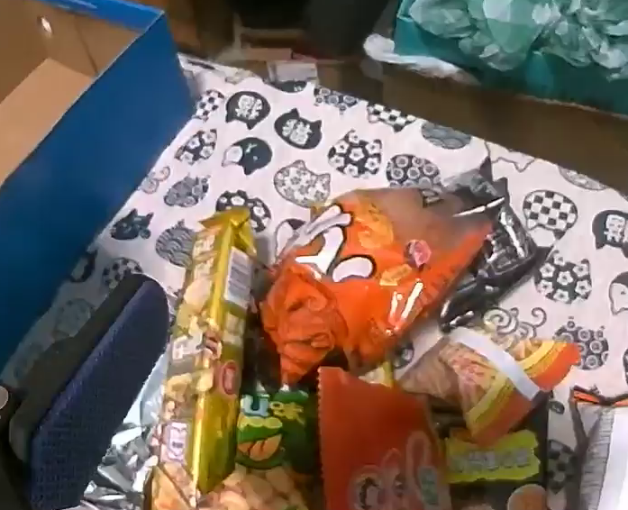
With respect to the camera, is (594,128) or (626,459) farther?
(594,128)

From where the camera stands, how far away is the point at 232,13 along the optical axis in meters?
0.985

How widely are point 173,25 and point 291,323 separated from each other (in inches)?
34.94

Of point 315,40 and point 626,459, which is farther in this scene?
point 315,40

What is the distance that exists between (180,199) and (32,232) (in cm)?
11.8

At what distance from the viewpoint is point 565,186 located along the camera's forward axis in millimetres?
379

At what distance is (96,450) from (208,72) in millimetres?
452

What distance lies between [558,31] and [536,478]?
1.259 ft

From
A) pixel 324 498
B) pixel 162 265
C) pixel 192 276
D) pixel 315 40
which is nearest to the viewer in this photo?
pixel 324 498

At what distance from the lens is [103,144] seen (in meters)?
0.378

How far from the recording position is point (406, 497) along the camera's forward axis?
0.819ft

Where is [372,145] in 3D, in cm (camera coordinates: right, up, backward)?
(4.5, 8.4, -42.2)

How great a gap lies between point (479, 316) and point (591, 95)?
289 millimetres

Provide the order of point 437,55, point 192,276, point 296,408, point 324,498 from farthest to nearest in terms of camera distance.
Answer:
point 437,55
point 192,276
point 296,408
point 324,498

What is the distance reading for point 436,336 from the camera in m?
0.351

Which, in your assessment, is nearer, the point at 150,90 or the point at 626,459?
the point at 626,459

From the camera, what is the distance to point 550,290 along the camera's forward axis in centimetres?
36.4

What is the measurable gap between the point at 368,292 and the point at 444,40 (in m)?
0.323

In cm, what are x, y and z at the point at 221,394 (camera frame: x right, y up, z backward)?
(-5.1, -7.7, -29.6)

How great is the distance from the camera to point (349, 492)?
0.236 meters

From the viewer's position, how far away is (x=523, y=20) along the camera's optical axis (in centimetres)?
43.6

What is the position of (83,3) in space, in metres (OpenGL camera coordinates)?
(-0.206, 0.201, -0.414)

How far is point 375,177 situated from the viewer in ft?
1.365
